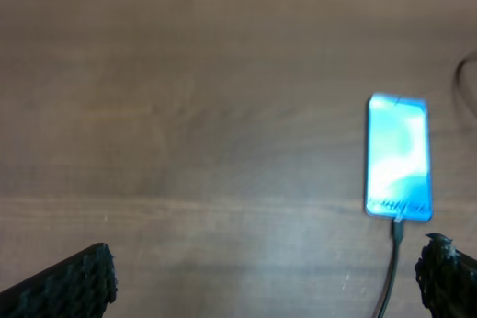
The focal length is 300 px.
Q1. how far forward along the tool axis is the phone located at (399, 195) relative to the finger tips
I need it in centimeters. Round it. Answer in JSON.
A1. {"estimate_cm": 22}

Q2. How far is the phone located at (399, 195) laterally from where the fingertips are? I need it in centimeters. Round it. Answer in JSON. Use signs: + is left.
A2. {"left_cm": -16}

